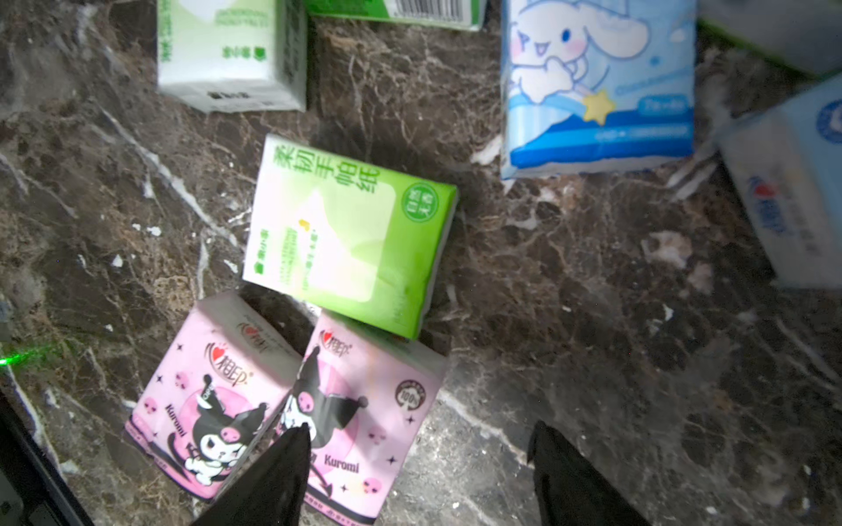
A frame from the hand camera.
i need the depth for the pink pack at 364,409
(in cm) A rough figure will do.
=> 11 cm.
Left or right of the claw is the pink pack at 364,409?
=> Left.
